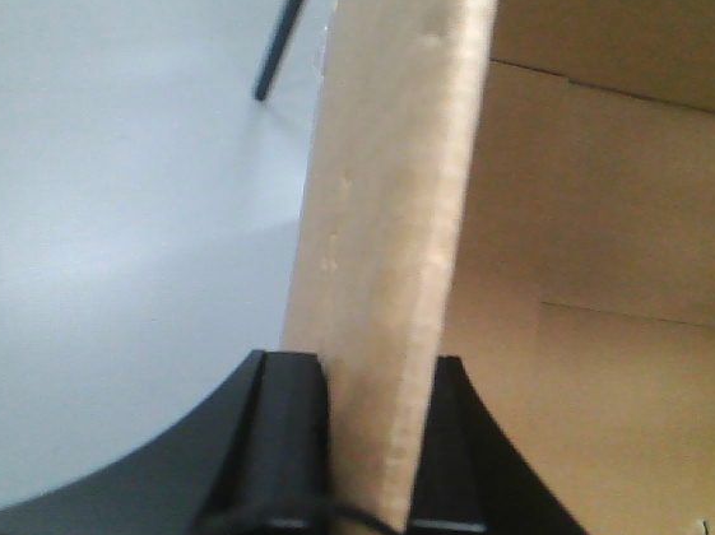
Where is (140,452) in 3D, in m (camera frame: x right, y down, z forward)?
(-0.028, 0.024, 0.083)

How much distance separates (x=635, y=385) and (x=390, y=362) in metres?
0.349

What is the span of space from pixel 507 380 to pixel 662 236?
0.491 ft

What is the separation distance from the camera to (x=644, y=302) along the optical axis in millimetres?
411

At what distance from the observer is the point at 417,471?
8.4 cm

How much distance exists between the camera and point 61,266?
1177 millimetres

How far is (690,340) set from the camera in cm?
42.3

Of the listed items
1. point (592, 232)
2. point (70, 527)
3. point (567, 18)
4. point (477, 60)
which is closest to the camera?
point (70, 527)

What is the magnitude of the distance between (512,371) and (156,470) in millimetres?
310

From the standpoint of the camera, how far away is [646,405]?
392mm

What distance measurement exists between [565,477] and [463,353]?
0.085 meters

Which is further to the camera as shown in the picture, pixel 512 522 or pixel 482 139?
pixel 482 139

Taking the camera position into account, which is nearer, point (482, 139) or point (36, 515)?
point (36, 515)

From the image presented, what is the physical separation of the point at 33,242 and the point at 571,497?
114.1 centimetres

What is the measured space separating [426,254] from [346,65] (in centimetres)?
9.2

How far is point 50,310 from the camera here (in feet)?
3.999

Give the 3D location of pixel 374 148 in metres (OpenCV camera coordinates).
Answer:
(0.003, -0.022, 0.115)

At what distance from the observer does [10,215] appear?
1245 millimetres

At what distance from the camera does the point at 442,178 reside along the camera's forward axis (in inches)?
3.63

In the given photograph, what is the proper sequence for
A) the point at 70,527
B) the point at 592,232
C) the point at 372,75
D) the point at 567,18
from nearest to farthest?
the point at 70,527, the point at 372,75, the point at 567,18, the point at 592,232

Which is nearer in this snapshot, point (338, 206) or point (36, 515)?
point (36, 515)

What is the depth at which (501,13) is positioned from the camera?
0.976ft

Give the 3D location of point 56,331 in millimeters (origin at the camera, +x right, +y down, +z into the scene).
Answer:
(-585, 125, 1225)
